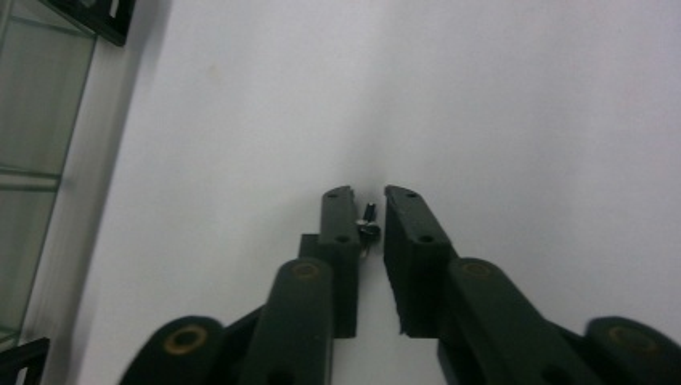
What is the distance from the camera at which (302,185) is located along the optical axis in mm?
111

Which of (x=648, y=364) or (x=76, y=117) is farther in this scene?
(x=76, y=117)

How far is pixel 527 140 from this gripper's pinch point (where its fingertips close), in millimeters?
56

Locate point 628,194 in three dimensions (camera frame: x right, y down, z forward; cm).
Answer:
(9.5, 0.1, 11.2)

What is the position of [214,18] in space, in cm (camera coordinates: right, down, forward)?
(-4.0, -5.6, 11.2)

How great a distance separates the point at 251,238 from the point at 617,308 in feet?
0.395

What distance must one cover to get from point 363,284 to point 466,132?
59 mm

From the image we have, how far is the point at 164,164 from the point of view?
0.362 ft

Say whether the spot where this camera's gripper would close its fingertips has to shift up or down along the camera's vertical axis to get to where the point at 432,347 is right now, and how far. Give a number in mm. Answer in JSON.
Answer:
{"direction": "down", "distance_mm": 43}

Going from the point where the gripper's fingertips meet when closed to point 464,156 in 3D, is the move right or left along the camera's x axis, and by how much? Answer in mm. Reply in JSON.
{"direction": "right", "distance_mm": 30}

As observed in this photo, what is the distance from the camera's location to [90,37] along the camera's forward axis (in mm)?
104

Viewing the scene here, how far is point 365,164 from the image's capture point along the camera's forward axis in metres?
0.112

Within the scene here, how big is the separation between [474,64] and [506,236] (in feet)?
0.186

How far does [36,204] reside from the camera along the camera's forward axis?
99 mm

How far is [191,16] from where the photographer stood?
11.1 cm

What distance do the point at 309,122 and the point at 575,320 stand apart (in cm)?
10.7

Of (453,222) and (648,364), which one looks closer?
(648,364)

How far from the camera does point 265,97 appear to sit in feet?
0.366

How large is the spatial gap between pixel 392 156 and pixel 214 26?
0.234 feet

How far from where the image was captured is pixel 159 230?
0.361ft

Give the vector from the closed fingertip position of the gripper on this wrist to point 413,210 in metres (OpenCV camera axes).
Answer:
(0.007, -0.002, -0.030)

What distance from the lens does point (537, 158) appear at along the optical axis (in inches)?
4.43

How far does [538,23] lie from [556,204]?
60mm

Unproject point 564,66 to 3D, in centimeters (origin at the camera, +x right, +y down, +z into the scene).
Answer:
(7.4, -4.1, 11.3)
